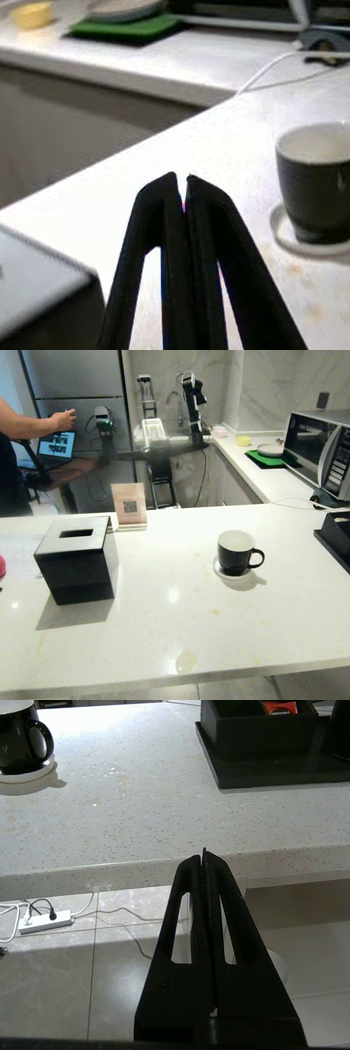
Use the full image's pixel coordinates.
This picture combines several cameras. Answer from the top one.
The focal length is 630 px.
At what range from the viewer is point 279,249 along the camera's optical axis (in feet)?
2.014

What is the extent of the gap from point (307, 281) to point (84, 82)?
944 mm

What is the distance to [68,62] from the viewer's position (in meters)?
1.387

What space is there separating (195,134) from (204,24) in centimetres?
50.9

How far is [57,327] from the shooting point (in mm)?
328

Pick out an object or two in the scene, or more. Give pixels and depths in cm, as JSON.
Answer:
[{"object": "black cup", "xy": [332, 178], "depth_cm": 55.8}]

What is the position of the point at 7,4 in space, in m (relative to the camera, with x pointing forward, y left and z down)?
(1.901, 0.506, -0.507)

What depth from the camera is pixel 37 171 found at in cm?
180.3

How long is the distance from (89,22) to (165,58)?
1.153ft

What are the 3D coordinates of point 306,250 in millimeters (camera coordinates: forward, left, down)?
(604, -123, 73)

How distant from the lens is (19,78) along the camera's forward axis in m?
1.643

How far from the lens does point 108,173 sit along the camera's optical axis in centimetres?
81.7

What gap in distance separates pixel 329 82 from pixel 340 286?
0.516 metres

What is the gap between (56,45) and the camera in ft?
4.951

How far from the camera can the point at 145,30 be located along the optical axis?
4.576ft
